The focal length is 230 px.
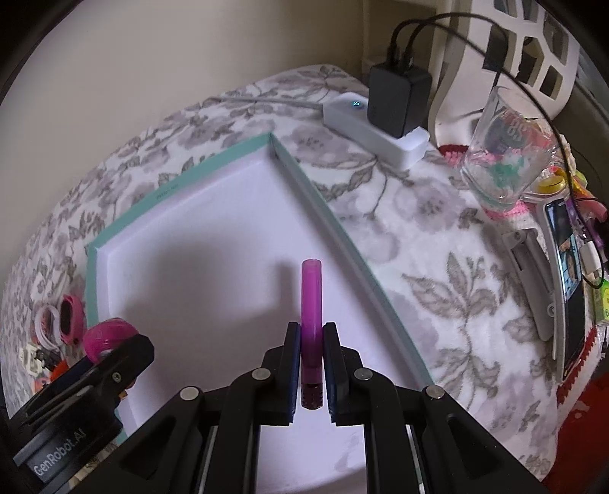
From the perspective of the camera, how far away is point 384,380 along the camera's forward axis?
0.233ft

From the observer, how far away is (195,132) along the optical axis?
25.9 centimetres

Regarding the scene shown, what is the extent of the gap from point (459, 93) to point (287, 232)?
24.1 cm

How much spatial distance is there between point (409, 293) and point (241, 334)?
12.1 centimetres

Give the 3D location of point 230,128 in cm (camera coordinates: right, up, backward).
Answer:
(-9.9, 17.8, -24.9)

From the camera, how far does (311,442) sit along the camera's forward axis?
0.12m

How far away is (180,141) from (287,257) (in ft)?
0.82

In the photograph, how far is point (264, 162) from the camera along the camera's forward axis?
0.21m

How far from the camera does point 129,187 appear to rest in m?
0.23

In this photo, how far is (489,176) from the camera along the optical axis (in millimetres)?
183

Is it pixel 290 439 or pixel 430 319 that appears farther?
pixel 430 319

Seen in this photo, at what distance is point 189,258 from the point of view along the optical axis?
0.18m

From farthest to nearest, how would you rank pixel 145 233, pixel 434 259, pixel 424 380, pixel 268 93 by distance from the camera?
pixel 268 93 > pixel 145 233 > pixel 434 259 > pixel 424 380

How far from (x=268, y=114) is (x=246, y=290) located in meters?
0.23

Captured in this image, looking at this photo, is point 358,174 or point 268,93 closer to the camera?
point 358,174

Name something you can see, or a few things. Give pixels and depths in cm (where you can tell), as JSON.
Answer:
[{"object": "toy dog", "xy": [109, 338]}, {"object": "purple tube", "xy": [311, 296], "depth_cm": 11.8}]

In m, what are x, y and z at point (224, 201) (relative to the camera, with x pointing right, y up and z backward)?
(-0.077, 0.060, -0.198)

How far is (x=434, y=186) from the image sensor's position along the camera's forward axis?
0.19 meters
